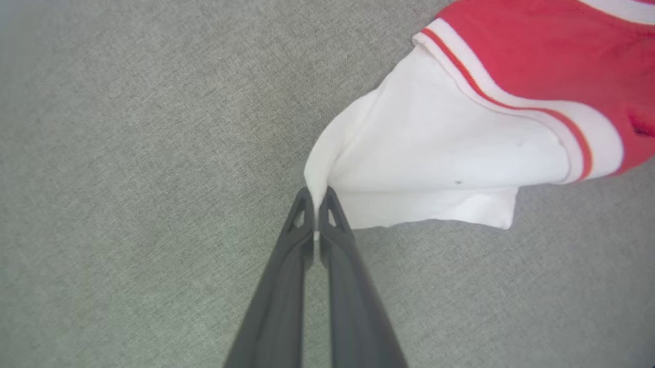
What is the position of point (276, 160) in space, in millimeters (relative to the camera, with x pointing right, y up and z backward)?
(-26, 9, -138)

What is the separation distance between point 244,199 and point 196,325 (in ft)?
0.251

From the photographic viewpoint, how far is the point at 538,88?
136 mm

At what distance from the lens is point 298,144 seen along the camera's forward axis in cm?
13.8

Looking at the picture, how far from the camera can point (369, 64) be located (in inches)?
5.48

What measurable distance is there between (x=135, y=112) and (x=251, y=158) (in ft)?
0.238

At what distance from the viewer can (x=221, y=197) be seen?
0.453 feet

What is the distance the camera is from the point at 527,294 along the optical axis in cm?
14.3

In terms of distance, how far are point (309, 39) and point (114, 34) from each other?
0.382ft

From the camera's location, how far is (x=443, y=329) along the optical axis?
0.141m

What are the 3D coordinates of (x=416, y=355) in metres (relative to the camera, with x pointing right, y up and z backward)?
(0.053, -0.104, -0.141)

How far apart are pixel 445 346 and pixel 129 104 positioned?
231 millimetres

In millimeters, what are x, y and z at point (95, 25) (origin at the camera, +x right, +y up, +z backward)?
(-137, 91, -143)

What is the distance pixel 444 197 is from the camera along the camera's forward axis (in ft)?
0.446

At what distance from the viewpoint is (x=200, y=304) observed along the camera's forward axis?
0.138 m

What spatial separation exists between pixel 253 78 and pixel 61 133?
0.390 ft

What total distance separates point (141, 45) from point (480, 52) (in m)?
0.192

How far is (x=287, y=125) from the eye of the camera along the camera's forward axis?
0.455 feet
